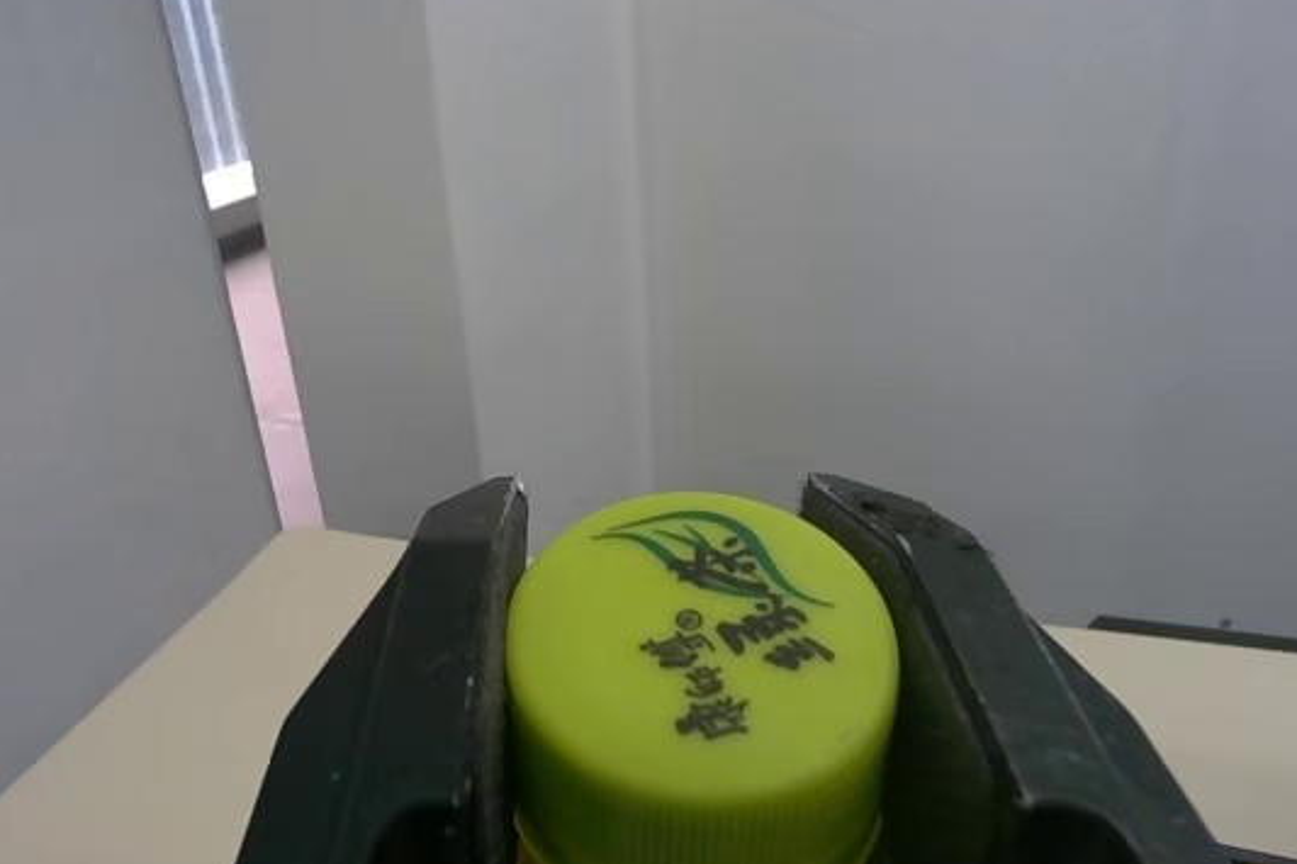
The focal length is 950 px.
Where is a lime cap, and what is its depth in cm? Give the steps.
Pixel: (704, 668)
Edges: (514, 721), (891, 721)
Size in pixels = 891 − 514 = 377 px
Physical size ≈ 2.7 cm
Depth = focal length × physical size / size in pixels = 950 × 2.7 / 377 = 6.8 cm
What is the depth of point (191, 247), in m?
0.819
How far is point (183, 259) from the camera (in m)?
0.814
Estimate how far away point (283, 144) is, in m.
0.827
